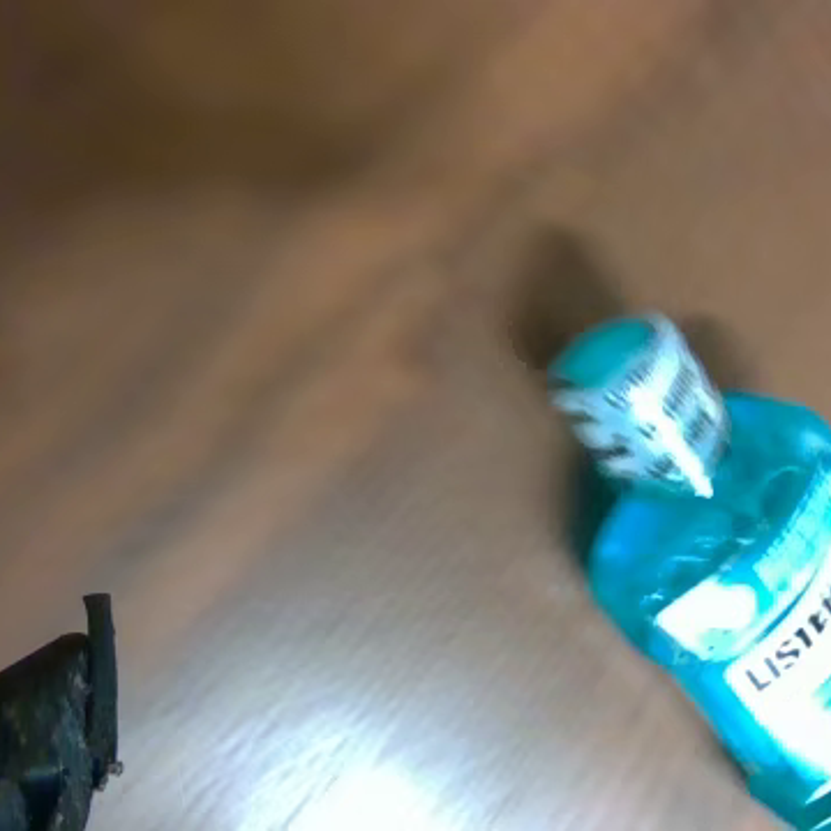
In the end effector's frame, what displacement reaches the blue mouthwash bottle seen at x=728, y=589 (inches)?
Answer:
right 2.5 inches; down 1.8 inches; forward 3.1 inches
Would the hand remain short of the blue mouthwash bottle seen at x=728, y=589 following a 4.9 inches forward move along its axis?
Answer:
no
